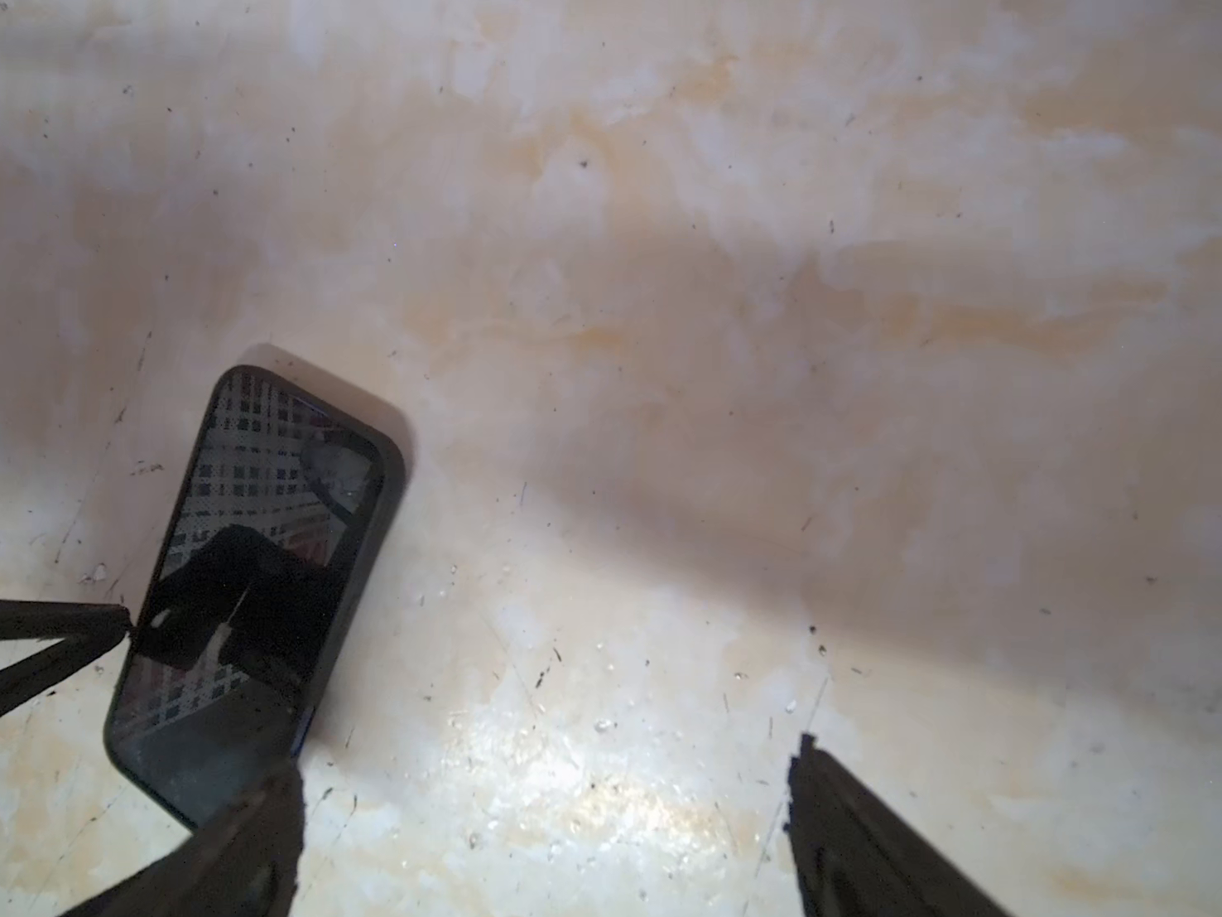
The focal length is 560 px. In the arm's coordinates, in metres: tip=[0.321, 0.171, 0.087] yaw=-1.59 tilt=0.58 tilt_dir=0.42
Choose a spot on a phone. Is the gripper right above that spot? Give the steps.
Phone: at (290, 494)
Spot straight below the gripper: (608, 679)
Offset right in the picture ≈ -0.106 m
Offset up in the picture ≈ 0.052 m
Picture right, in the arm's axes = (cos(yaw), sin(yaw)) = (cos(-1.59), sin(-1.59)) = (-0.019, -1.000)
Picture up, in the arm's axes = (-sin(yaw), cos(yaw)) = (1.000, -0.019)
Move = offset right · picture right + offset up · picture up = -0.106 · (-0.019, -1.000) + 0.052 · (1.000, -0.019) = (0.054, 0.105) m
New position = tip + move = (0.321, 0.171) + (0.054, 0.105) = (0.375, 0.276) m
Distance to move = √(0.054² + 0.105²) = 0.118 m
Lined up (within 0.02 m)? 0.118 ≥ 0.02, so no
